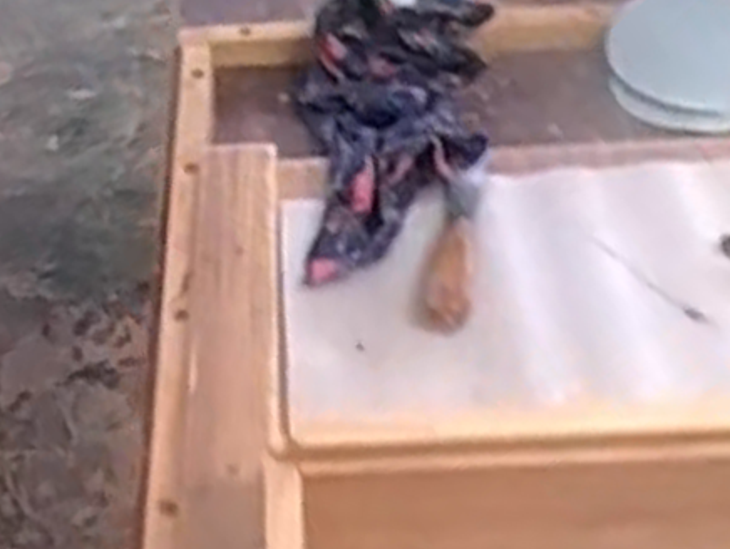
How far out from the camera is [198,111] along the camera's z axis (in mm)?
858

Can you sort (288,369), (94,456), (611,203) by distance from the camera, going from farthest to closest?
(94,456), (611,203), (288,369)

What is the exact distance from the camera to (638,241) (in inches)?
30.20

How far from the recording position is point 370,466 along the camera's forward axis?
1.814 ft

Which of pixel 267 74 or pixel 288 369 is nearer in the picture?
pixel 288 369

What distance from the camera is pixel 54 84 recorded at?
6.812 ft

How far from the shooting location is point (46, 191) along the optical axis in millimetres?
1958

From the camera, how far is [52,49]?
2.149 meters

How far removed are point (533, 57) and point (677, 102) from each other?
4.05 inches

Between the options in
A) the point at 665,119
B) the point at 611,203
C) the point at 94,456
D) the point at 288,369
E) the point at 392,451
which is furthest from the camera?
the point at 94,456

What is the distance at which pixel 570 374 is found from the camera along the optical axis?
711mm

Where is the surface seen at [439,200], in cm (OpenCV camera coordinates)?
(4.5, -4.6, 78.3)

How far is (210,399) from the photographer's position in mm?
681

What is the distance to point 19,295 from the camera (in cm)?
178.6

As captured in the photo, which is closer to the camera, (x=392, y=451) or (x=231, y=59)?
(x=392, y=451)

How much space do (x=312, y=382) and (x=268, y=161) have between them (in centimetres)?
16.5

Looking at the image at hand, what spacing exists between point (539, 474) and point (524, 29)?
1.437ft

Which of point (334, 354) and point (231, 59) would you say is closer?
point (334, 354)

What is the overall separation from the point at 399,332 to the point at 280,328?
6.7 centimetres

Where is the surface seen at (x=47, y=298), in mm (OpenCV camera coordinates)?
(-452, 35, 1784)

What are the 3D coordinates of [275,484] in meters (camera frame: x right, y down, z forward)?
(-0.039, 0.090, 0.547)

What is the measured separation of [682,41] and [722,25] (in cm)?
2.8

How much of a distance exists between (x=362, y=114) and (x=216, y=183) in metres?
0.118
